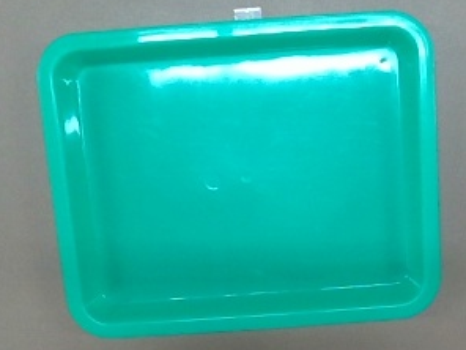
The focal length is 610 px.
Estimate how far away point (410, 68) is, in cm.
52.2
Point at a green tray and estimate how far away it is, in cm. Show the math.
Position in the image: (244, 186)
Edge pixels: (53, 188), (438, 161)
Span in the image = sqrt((438 - 53)**2 + (188 - 161)**2) = 386 px
True span ~ 33.0 cm
Distance = focal length * true span / span in the image = 610 * 33.0 / 386 = 52.2 cm
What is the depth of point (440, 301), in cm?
57.2
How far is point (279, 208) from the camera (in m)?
0.556
